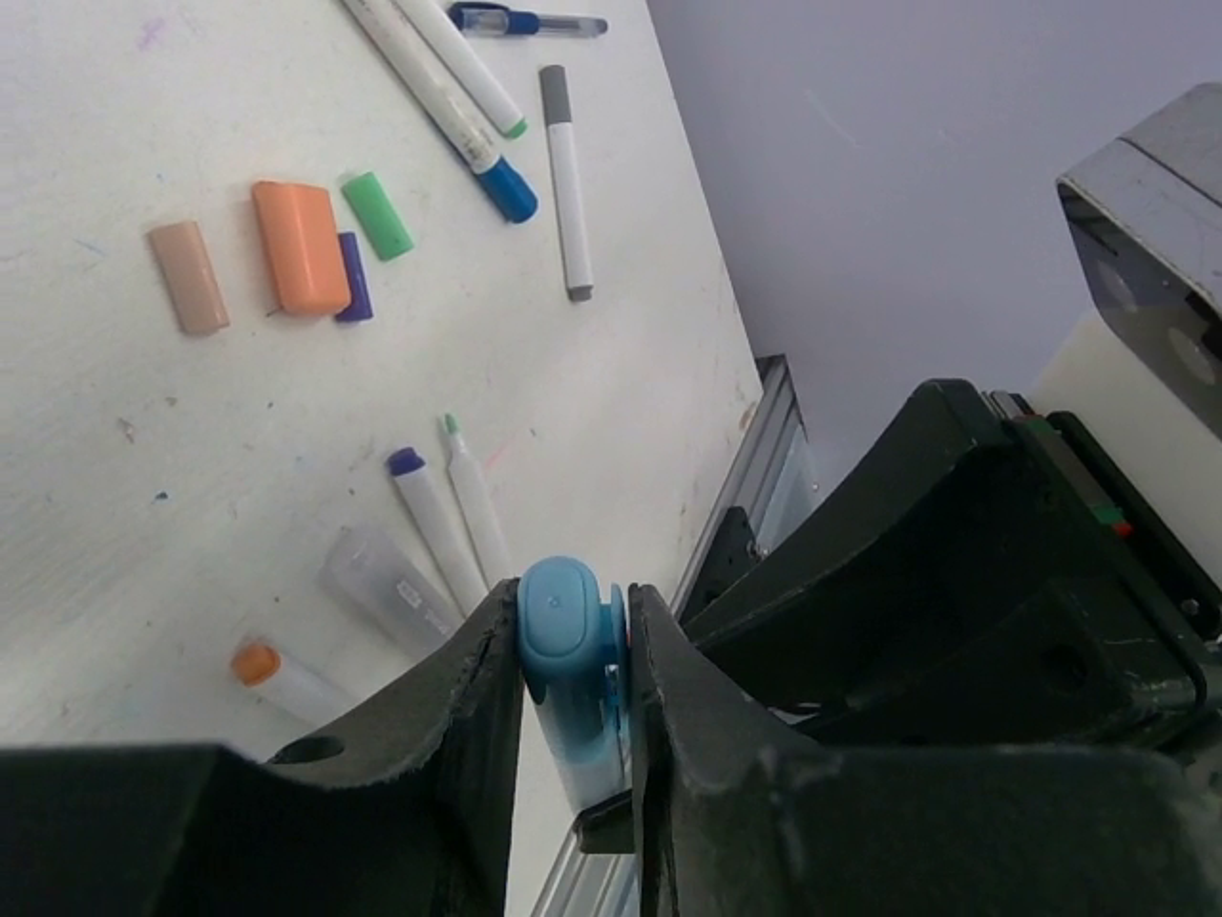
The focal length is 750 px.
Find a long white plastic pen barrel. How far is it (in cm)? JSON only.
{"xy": [558, 113], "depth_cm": 38.8}
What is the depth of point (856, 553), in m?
0.159
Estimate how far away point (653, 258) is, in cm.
49.2
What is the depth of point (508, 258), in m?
0.354
